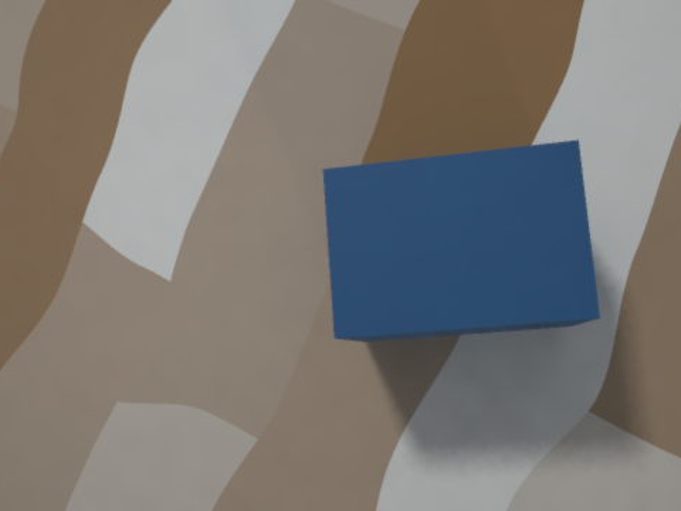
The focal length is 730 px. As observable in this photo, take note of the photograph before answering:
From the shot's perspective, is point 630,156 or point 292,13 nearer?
point 630,156

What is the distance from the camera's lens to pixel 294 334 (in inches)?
9.24

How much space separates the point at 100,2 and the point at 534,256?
0.606 feet

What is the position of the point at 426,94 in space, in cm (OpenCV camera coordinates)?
(2.8, -5.2, 23.7)

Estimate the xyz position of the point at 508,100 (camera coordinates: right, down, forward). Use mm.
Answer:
(54, -50, 232)

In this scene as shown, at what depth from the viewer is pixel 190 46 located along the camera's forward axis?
0.835 ft

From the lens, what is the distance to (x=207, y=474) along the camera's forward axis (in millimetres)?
234

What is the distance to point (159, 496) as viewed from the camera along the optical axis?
23.5 centimetres

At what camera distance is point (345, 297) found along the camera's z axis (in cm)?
18.0

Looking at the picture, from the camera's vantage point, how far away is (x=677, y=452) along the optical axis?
0.689ft

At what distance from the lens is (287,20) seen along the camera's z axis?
0.249m

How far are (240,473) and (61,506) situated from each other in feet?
0.204

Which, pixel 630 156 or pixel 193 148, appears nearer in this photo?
pixel 630 156

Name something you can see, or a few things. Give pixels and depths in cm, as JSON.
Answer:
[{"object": "block", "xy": [460, 244], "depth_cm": 17.6}]

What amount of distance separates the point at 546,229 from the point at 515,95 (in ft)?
0.243

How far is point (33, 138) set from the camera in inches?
10.27

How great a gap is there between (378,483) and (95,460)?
0.094 metres
